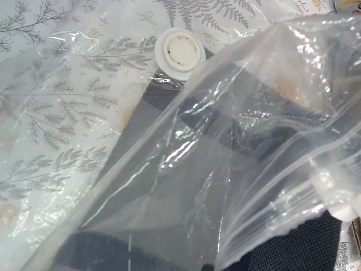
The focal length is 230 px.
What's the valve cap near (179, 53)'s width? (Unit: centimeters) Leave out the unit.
5.4

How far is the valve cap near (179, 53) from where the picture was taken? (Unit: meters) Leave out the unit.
0.272

